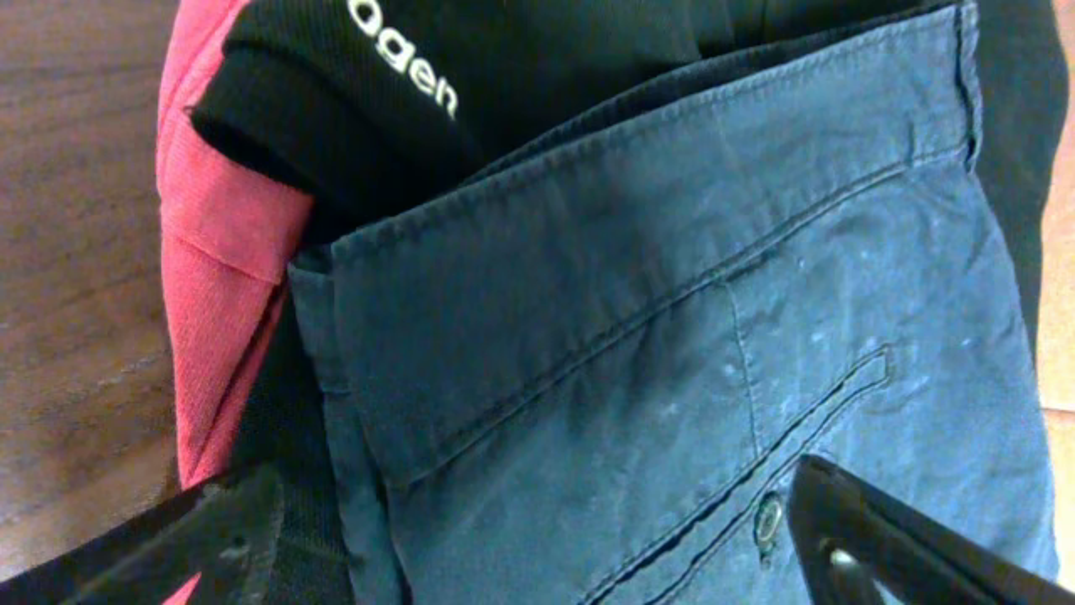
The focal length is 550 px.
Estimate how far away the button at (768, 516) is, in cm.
15.7
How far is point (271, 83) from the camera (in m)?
0.083
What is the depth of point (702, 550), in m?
0.143
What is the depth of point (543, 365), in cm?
11.3
